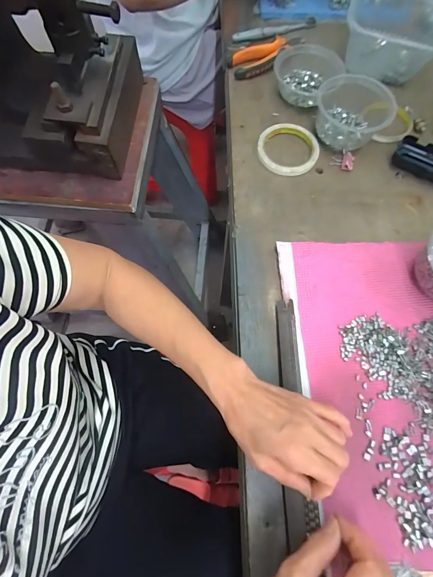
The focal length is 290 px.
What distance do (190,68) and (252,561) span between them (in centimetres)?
95.3

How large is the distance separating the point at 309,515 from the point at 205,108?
3.060 ft

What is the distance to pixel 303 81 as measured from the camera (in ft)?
1.62

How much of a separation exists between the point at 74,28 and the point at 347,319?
0.51 metres

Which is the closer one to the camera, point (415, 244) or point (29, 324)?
point (29, 324)

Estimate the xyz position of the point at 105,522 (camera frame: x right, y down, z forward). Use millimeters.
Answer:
(-161, 341, 418)

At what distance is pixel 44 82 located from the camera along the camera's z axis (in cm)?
41.4

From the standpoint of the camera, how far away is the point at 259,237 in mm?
413

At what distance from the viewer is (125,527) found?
1.381 ft

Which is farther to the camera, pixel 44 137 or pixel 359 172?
pixel 359 172

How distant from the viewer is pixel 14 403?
21.4 centimetres

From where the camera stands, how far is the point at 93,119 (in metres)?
0.40

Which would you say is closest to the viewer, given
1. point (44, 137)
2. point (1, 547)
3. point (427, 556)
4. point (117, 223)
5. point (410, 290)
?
point (1, 547)

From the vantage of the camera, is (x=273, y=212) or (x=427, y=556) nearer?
(x=427, y=556)

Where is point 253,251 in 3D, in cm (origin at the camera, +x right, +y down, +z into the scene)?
(5.2, -5.2, 40.8)

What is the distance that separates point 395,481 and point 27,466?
1.176 ft

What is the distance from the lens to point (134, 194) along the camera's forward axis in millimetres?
487

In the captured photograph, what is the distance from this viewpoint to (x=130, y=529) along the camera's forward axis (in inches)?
16.56

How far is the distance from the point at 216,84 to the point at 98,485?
0.90 metres

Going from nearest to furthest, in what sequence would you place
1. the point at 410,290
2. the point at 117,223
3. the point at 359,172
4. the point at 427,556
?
the point at 427,556, the point at 410,290, the point at 359,172, the point at 117,223

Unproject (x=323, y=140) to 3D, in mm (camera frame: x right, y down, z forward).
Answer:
(173, -239, 463)

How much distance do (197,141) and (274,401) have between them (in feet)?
3.49

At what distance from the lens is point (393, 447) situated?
31.7 cm
